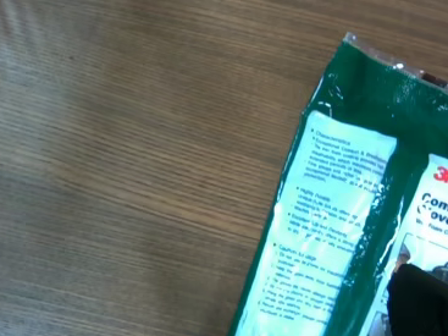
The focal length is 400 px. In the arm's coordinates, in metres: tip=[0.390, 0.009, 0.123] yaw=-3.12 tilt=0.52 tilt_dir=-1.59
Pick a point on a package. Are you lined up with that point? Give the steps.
Package: pixel (408, 169)
Where the gripper would land: (174, 223)
Gap right in the image: about 0.131 m
Gap up in the image: about 0.032 m
Image right, in the arm's axes = (cos(yaw), sin(yaw)) = (cos(-3.12), sin(-3.12)) = (-1.000, -0.022)
Image up, in the arm's axes = (-sin(yaw), cos(yaw)) = (0.022, -1.000)
Move = gap right * image right + gap up * image up = 0.131 * (-1.000, -0.022) + 0.032 * (0.022, -1.000) = (-0.130, -0.035) m
New position = tip + move = (0.390, 0.009) + (-0.130, -0.035) = (0.260, -0.026) m
Length of the move = sqrt((-0.130)^2 + (-0.035)^2) = 0.135 m
Lined up (within 0.02 m)? 0.135 >= 0.02, so no
